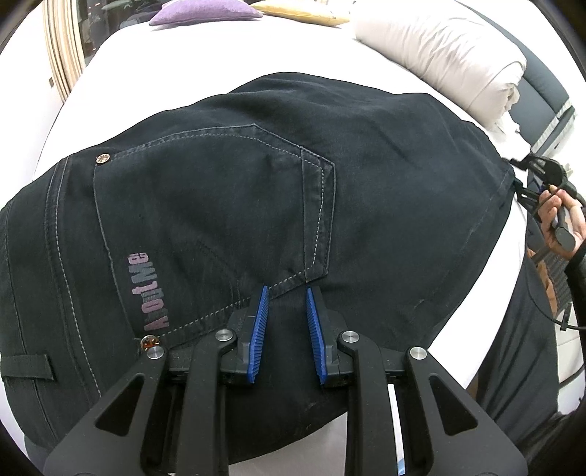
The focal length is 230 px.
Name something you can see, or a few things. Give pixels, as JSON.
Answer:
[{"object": "pants", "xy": [227, 205]}]

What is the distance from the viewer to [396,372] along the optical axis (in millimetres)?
62
